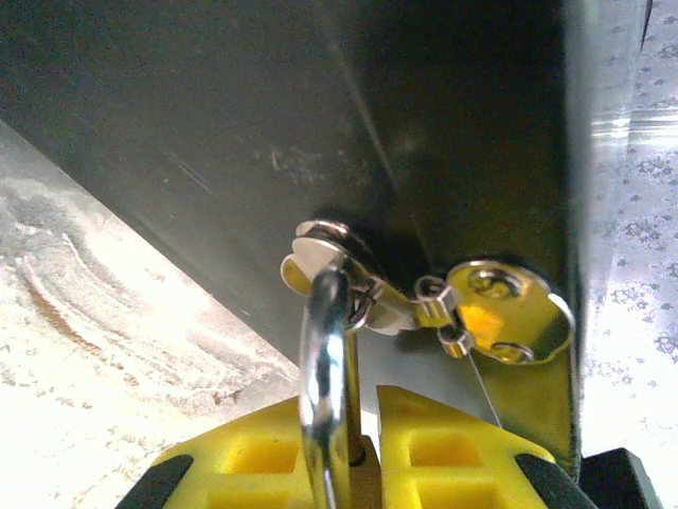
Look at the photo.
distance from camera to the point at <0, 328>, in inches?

3.2 inches from the camera.

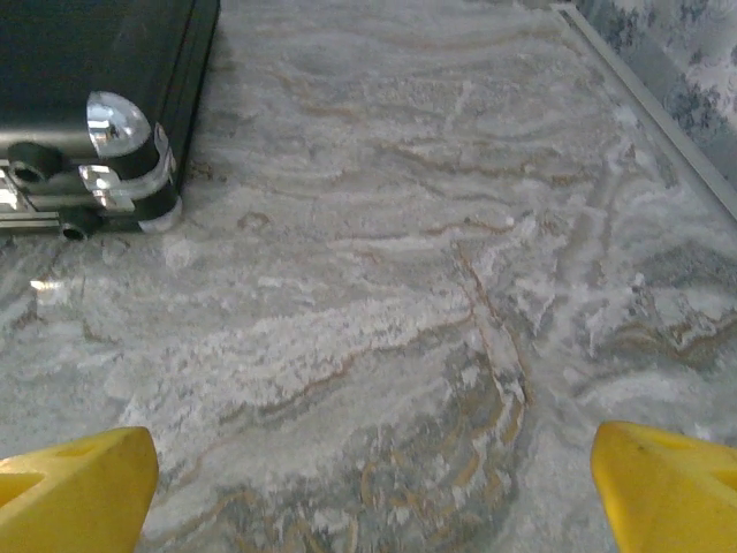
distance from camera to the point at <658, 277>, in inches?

8.1 inches from the camera.

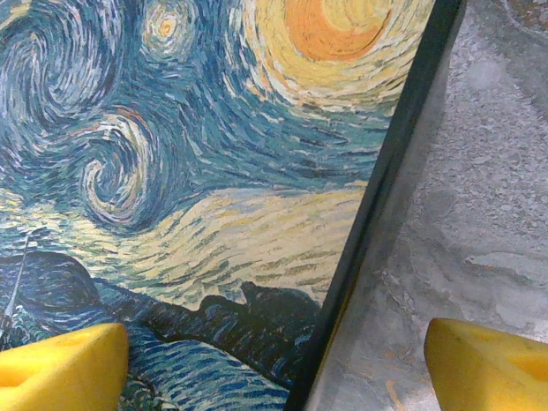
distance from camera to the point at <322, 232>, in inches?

3.3 inches from the camera.

